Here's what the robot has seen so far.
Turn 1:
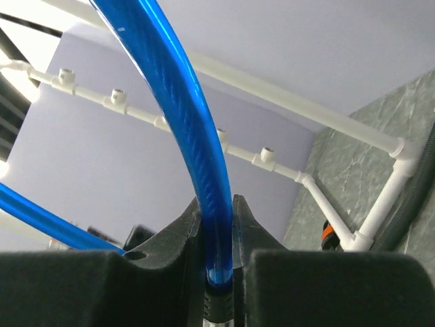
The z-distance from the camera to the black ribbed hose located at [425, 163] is 41.8 cm.
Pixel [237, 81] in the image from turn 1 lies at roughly 43.3 cm from the camera.
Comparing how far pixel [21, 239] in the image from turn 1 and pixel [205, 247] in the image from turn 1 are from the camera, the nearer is pixel [205, 247] in the image from turn 1.
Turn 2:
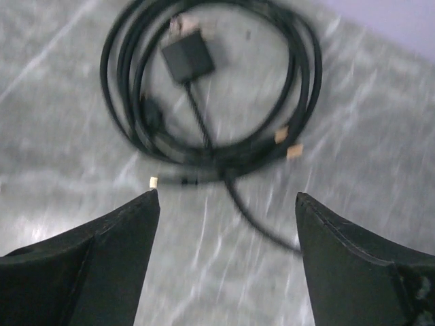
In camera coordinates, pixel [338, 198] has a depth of 22.2 cm.
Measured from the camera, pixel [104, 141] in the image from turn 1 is 90.9 cm away.
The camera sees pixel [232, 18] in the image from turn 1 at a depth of 61.2 cm.
